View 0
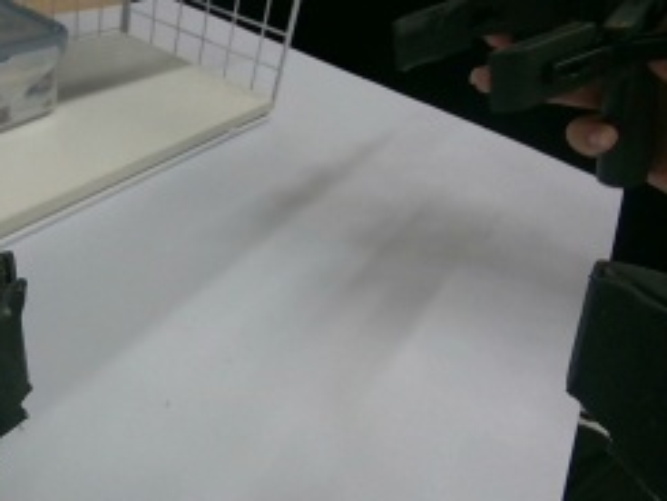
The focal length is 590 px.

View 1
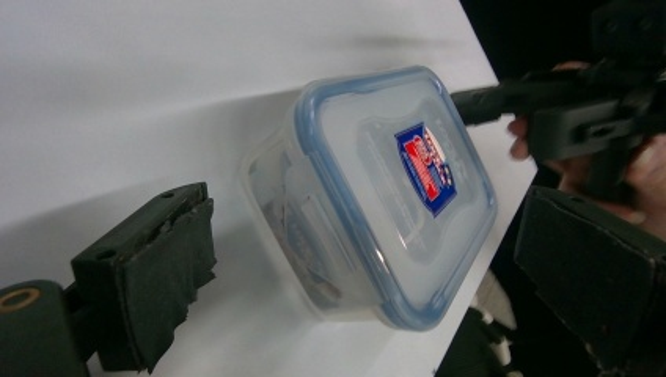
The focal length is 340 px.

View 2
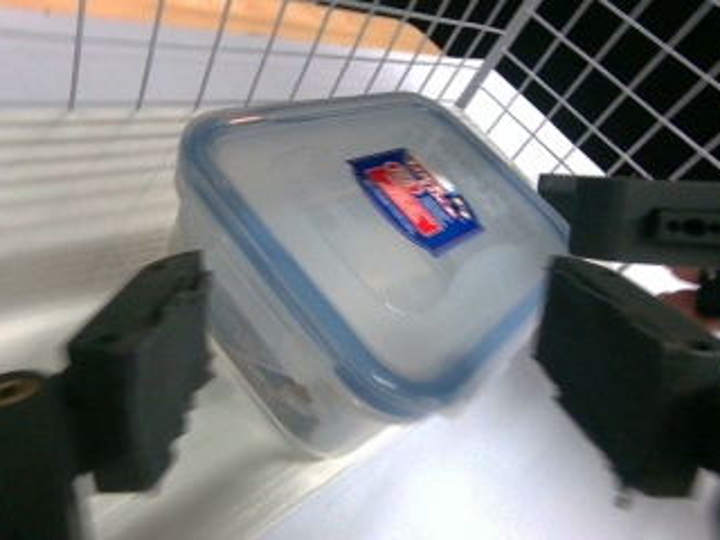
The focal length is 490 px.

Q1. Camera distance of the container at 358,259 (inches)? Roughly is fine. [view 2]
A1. 5 inches.

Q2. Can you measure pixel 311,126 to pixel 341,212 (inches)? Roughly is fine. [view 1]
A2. 1 inch.

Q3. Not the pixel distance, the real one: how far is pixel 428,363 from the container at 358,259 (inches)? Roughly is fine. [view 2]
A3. 1 inch.

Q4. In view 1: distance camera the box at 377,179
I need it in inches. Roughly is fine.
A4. 5 inches.

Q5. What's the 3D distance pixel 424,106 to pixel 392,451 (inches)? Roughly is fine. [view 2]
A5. 5 inches.

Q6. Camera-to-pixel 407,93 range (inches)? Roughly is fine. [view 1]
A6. 6 inches.

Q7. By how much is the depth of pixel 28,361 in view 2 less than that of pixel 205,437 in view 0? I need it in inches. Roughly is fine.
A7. 4 inches.

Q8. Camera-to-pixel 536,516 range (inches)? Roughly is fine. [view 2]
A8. 7 inches.

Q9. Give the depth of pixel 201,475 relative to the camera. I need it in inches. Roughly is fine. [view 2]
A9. 5 inches.

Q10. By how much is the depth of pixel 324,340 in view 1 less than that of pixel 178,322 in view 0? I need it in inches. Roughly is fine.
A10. 4 inches.

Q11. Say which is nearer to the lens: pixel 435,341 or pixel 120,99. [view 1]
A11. Pixel 120,99.

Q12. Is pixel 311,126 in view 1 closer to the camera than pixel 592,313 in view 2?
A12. Nope.

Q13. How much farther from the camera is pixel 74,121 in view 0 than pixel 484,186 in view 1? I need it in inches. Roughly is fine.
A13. 6 inches.

